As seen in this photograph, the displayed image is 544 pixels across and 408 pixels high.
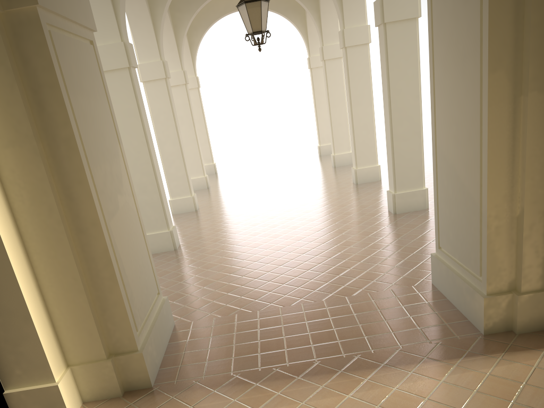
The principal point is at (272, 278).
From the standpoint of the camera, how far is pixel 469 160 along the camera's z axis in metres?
4.61

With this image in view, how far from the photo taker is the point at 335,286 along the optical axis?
663cm

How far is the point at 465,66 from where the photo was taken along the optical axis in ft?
14.4

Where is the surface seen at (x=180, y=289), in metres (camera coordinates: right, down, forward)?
(-1.48, 0.19, 7.51)

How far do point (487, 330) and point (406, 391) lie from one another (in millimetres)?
1308

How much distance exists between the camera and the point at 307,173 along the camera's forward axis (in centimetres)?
1644

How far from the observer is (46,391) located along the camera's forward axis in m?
4.41

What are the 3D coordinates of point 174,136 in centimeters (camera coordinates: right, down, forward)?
(-266, -385, 1267)

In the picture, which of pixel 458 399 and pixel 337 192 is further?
pixel 337 192

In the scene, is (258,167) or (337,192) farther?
(258,167)

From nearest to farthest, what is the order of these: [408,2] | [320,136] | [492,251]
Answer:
[492,251]
[408,2]
[320,136]

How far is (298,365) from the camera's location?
4.85 meters

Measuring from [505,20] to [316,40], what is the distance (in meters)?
16.7

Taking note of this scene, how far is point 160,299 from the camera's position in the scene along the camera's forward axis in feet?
19.5

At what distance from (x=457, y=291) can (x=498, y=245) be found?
946 millimetres

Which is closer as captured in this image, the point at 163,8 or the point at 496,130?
the point at 496,130

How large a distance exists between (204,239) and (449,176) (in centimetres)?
615

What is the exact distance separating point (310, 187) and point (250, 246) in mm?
5433

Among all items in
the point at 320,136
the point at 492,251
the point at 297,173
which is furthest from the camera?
the point at 320,136

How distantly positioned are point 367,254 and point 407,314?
7.57 feet

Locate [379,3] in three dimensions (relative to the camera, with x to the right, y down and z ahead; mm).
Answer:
(1934, -4929, 8363)

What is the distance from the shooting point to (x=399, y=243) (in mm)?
7930

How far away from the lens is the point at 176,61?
15.5m
